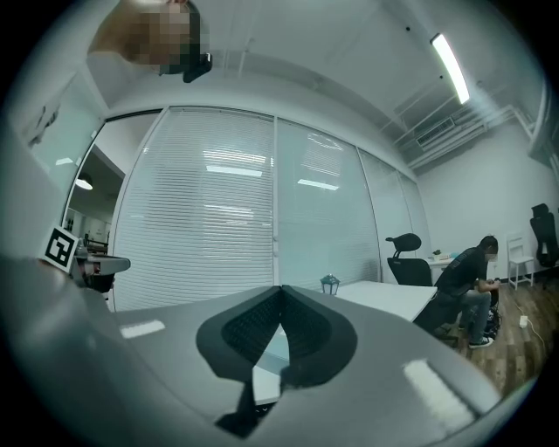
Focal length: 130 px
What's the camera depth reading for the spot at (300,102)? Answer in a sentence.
The photo places the spot at (300,102) at a depth of 134.7 cm.

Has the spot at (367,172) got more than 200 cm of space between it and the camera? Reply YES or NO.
NO

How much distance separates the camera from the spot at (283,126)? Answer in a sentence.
The estimated depth of the spot at (283,126) from the camera is 113.8 cm.

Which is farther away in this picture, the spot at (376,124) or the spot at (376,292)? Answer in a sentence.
Out of the spot at (376,124) and the spot at (376,292), the one further from the camera is the spot at (376,124).

